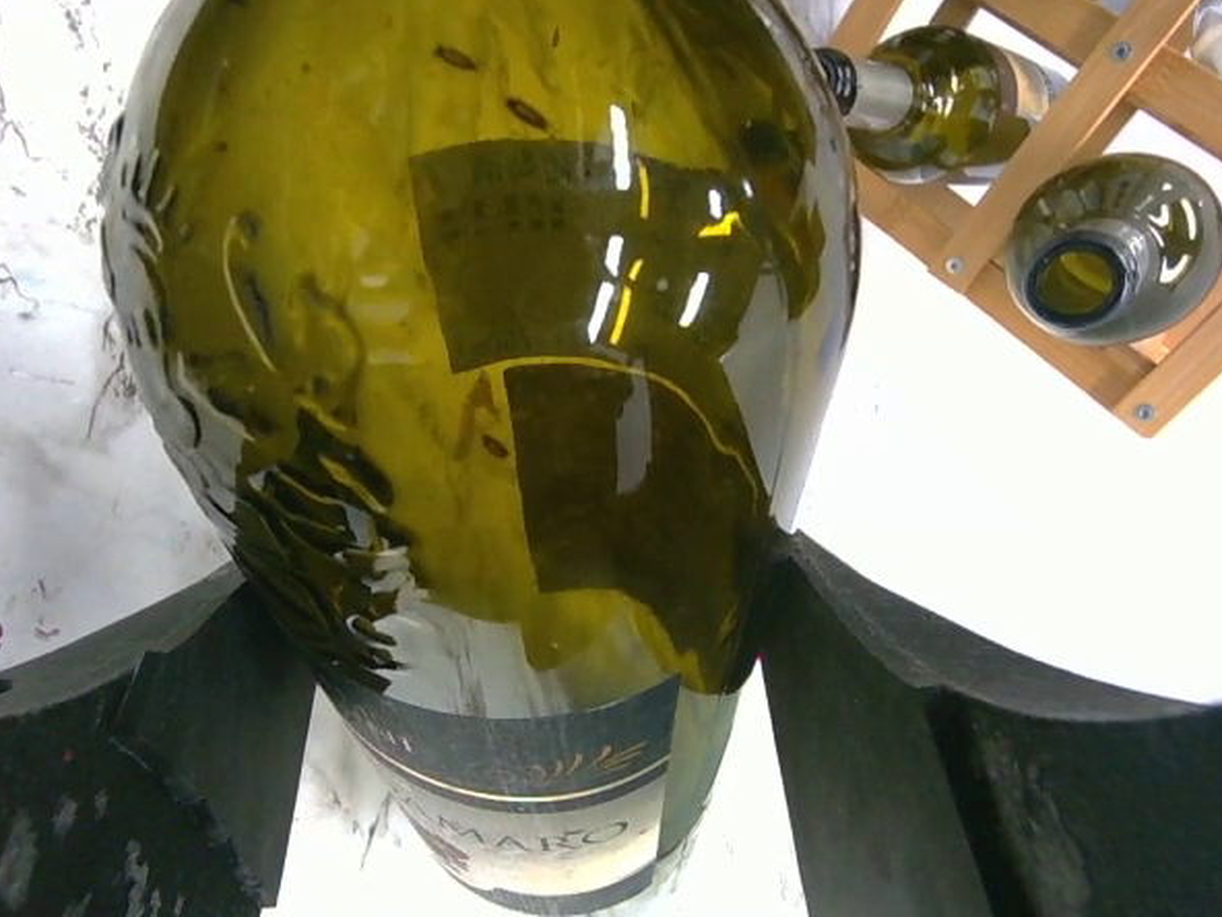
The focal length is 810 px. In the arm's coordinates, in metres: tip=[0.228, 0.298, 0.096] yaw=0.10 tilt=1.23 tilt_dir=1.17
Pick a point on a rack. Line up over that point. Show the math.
Rack: pixel (1132, 60)
Going straight down, the gripper lands at: (293, 530)
Offset right in the image ≈ 0.266 m
Offset up in the image ≈ 0.181 m
Image right, in the arm's axes = (cos(yaw), sin(yaw)) = (cos(0.10), sin(0.10)) = (0.995, 0.100)
Image up, in the arm's axes = (-sin(yaw), cos(yaw)) = (-0.100, 0.995)
Move = offset right × image right + offset up × image up = 0.266 × (0.995, 0.100) + 0.181 × (-0.100, 0.995) = (0.247, 0.207) m
Target = tip + move = (0.228, 0.298) + (0.247, 0.207) = (0.475, 0.505) m
Distance to move = √(0.247² + 0.207²) = 0.322 m
Lined up to begin with (within 0.02 m)? 0.322 ≥ 0.02, so no
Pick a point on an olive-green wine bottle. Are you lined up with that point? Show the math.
Olive-green wine bottle: pixel (938, 106)
Going straight down, the gripper lands at: (293, 530)
Offset right in the image ≈ 0.276 m
Offset up in the image ≈ 0.190 m
Image right, in the arm's axes = (cos(yaw), sin(yaw)) = (cos(0.10), sin(0.10)) = (0.995, 0.100)
Image up, in the arm's axes = (-sin(yaw), cos(yaw)) = (-0.100, 0.995)
Move = offset right × image right + offset up × image up = 0.276 × (0.995, 0.100) + 0.190 × (-0.100, 0.995) = (0.256, 0.217) m
Target = tip + move = (0.228, 0.298) + (0.256, 0.217) = (0.484, 0.515) m
Distance to move = √(0.256² + 0.217²) = 0.336 m
Lined up (within 0.02 m)? 0.336 ≥ 0.02, so no
